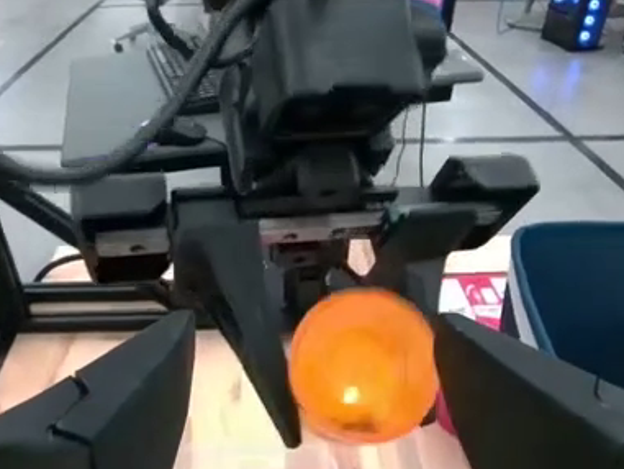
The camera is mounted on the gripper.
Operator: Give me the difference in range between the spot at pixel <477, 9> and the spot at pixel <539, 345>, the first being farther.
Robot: The spot at pixel <477, 9> sits 16.8 ft further back.
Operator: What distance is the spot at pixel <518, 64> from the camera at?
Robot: Its depth is about 13.9 ft.
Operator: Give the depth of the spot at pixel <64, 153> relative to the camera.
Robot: Somewhere near 2.9 ft.
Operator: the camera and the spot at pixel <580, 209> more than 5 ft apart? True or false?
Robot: True.
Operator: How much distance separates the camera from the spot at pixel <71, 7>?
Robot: Close to 15.9 ft.
